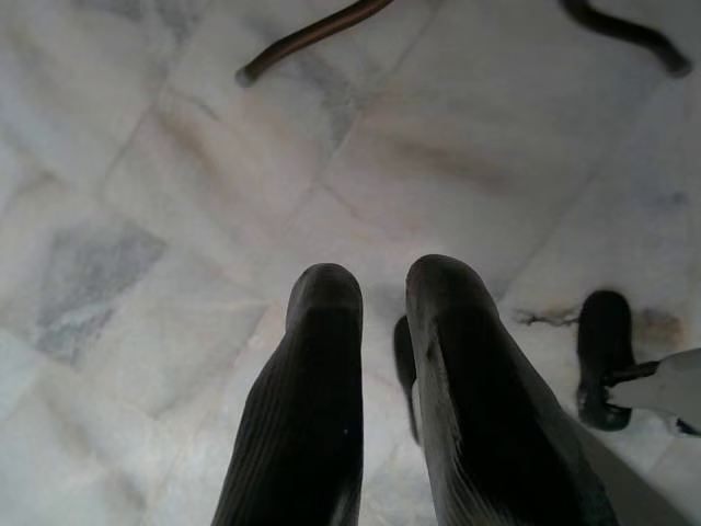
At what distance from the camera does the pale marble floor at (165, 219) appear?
67.9 cm
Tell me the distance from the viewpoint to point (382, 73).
65.6 cm
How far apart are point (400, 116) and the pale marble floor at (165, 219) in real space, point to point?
38.3 cm
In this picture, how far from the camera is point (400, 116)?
65.6 cm
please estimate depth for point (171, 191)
67.8 cm
